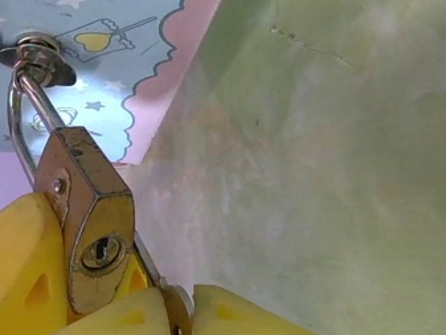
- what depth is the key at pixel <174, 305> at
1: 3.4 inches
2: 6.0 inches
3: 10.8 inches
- 1: 3.4 inches
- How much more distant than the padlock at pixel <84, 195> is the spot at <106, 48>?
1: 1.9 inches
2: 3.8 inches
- 1: 1.9 inches
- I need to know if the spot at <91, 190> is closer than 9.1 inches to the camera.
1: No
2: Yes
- 2: Yes
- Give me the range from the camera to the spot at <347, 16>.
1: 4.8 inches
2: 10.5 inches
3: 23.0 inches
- 1: 4.8 inches
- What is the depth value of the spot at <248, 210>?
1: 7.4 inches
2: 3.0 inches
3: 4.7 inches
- 1: 7.4 inches
